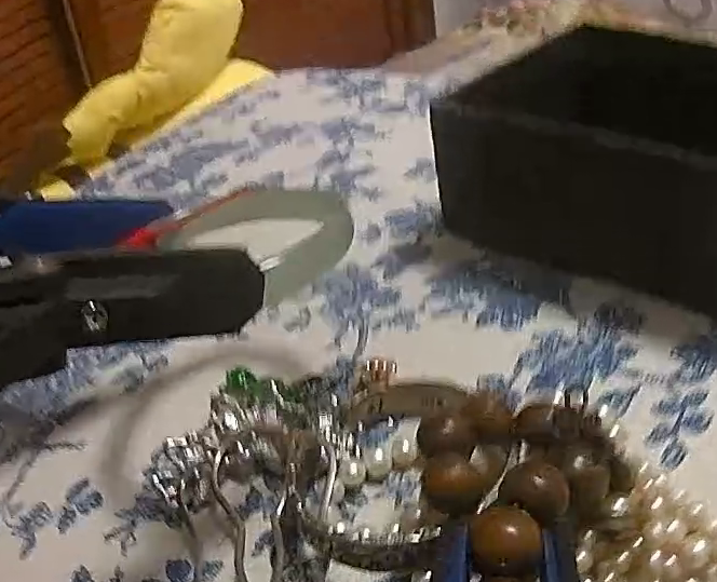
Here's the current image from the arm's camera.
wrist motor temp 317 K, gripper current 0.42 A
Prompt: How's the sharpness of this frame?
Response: Blurry, with motion smear

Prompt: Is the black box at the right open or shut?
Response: Open at the top

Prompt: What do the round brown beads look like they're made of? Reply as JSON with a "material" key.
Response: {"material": "wood"}

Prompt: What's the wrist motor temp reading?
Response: The wrist motor temp reads 317 K.

Prompt: is the spot seen at (278, 569) more distant from the lens than the point at (473, 44)
(yes/no)
Response: No

